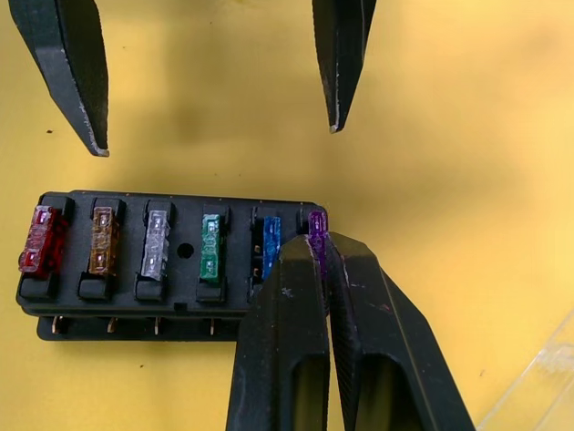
[request] Is pixel (168, 156) nearer the camera than the purple fuse at pixel (316, 223) is? (yes/no)
[reply] no
[request] Work out how far pixel (556, 292) is from the camera's viewpoint.
[reply] about 14.7cm
[request] Which of these two is further from the camera: pixel (87, 397), pixel (494, 390)?
[reply] pixel (494, 390)
[request] Depth of pixel (394, 239) from the viewer?
[reply] about 14.3cm
[request] How far is pixel (100, 246) from me, looking through this camera?
[reply] about 10.0cm
[request] I want to know how far the purple fuse at pixel (316, 223) is from pixel (100, 246).
[reply] about 6.2cm
[request] Guess how far pixel (413, 254) is from the lens.
[reply] about 14.2cm
